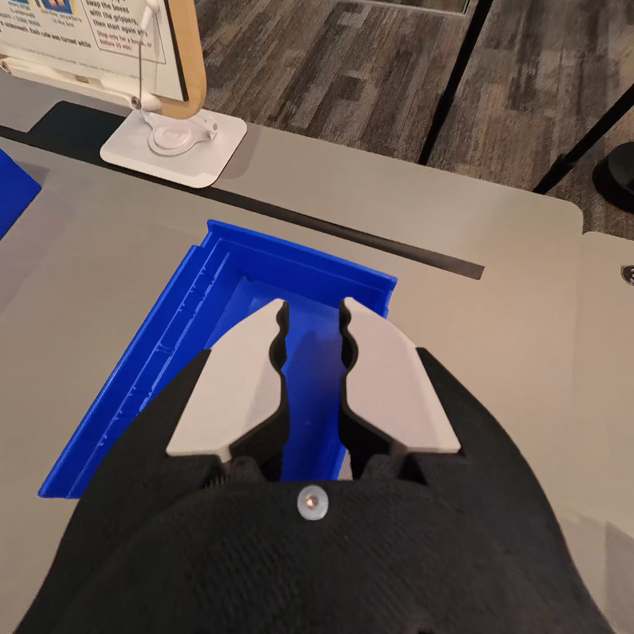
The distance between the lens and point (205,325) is 33.3 cm.
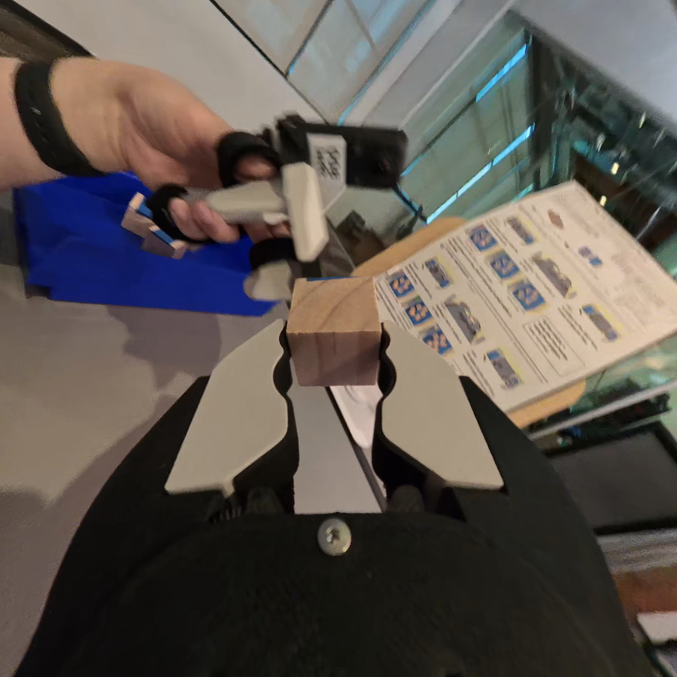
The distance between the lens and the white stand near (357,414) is 53.8 cm.
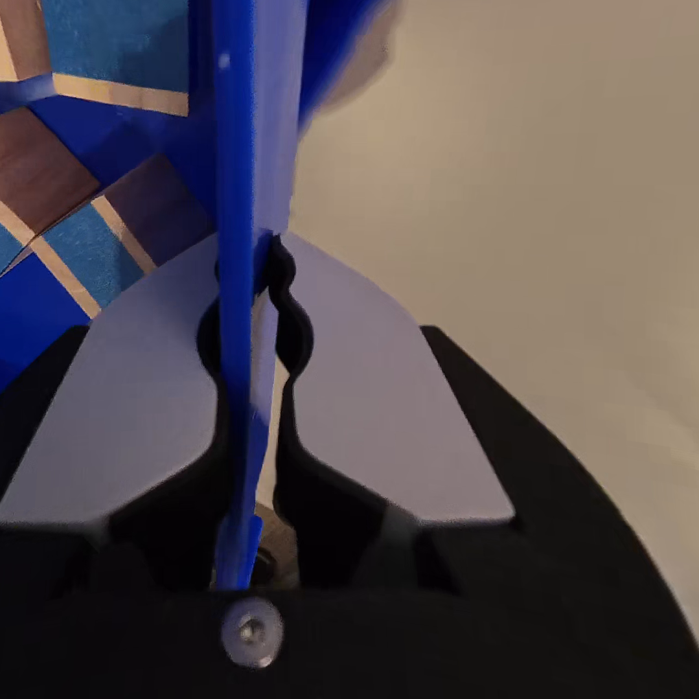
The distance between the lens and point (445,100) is 32.5 cm.
